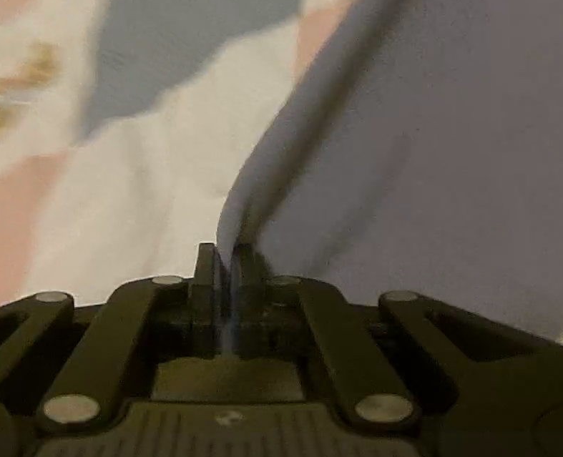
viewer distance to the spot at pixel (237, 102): 22.5 cm.
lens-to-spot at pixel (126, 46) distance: 25.0 cm.
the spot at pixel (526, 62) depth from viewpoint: 16.7 cm.
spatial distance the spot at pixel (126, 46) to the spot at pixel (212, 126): 7.1 cm.
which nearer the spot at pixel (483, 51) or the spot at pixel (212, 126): The spot at pixel (483, 51).
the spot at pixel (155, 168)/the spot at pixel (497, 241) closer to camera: The spot at pixel (497, 241).
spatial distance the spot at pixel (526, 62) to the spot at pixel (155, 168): 15.8 cm.
